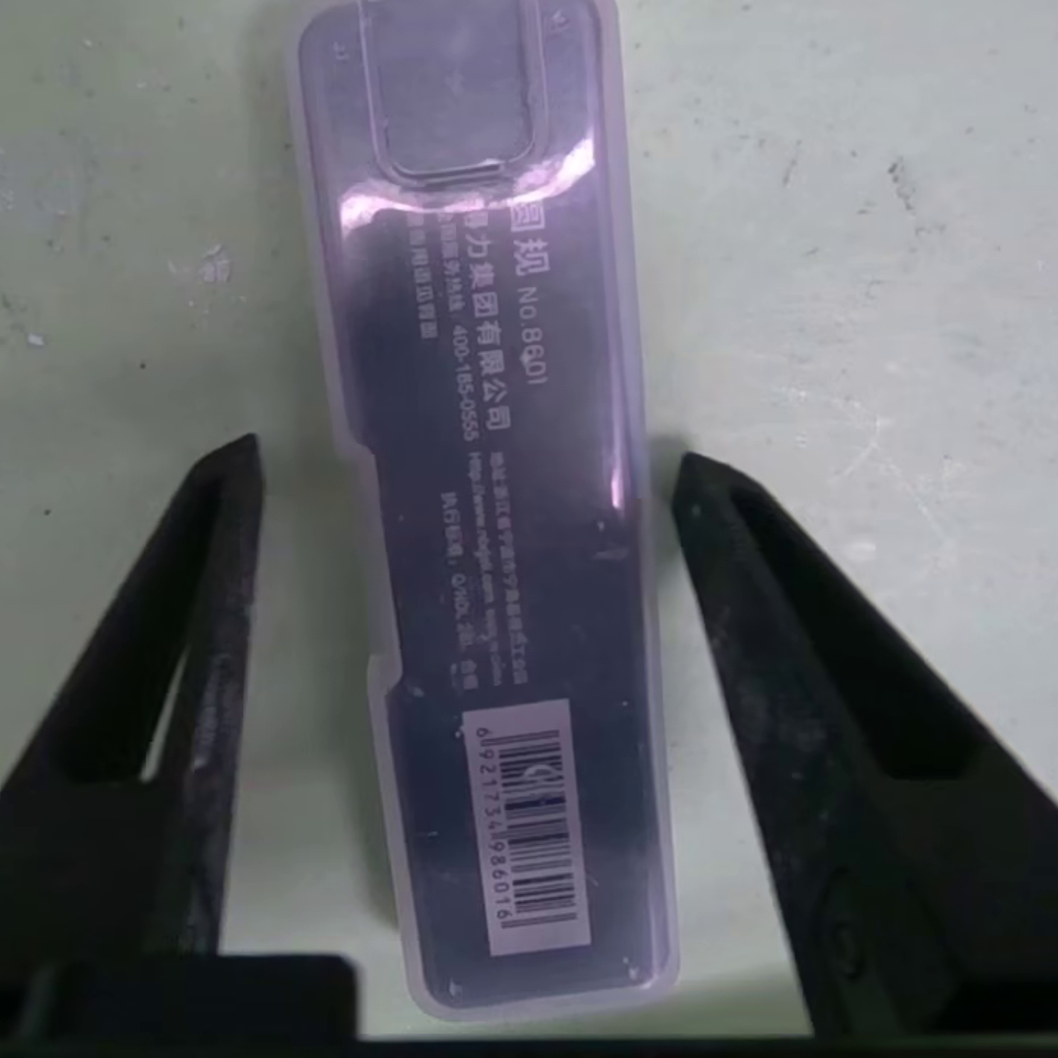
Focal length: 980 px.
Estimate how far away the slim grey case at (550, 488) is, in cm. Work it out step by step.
Physical size ≈ 3.2 cm
Endpoints: (375, 502), (646, 481)
Size in pixels = sqrt((646 - 375)^2 + (502 - 481)^2) = 272 px
Distance = focal length * physical size / size in pixels = 980 * 3.2 / 272 = 11.5 cm
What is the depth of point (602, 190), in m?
0.109
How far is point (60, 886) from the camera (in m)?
0.075
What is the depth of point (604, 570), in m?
0.116
